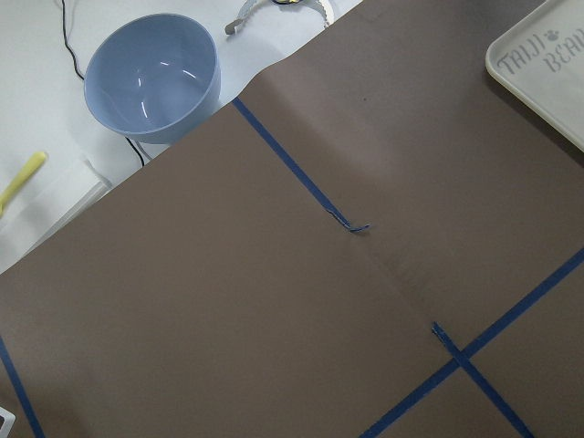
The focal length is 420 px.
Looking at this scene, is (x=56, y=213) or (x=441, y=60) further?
(x=56, y=213)

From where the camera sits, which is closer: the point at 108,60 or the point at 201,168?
the point at 201,168

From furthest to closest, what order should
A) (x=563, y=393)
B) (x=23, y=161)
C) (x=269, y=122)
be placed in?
1. (x=23, y=161)
2. (x=269, y=122)
3. (x=563, y=393)

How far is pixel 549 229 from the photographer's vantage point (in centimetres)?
43.7

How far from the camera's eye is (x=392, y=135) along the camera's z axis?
498 mm

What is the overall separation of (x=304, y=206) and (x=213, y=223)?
0.356ft

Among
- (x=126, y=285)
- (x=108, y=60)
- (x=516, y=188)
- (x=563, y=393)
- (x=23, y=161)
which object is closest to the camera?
(x=563, y=393)

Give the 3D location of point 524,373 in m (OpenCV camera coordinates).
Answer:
(0.220, 0.145, 0.402)

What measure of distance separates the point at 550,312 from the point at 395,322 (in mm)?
149

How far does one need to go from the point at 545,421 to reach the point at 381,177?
285 millimetres

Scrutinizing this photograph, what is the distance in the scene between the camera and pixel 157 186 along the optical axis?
0.528m

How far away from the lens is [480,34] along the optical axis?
51.9 cm

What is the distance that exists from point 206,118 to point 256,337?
313 mm

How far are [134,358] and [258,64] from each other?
0.468 meters

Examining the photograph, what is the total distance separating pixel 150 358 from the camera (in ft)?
1.526

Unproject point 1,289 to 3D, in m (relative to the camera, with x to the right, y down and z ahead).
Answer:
(-0.359, 0.084, 0.521)

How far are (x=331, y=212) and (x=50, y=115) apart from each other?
0.537 meters

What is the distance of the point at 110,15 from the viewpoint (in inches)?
30.06

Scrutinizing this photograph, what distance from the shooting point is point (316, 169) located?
0.500 metres

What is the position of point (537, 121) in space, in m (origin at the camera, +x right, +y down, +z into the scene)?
(0.274, -0.112, 0.474)

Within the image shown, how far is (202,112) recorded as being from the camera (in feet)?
1.874

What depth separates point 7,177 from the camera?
0.690 metres
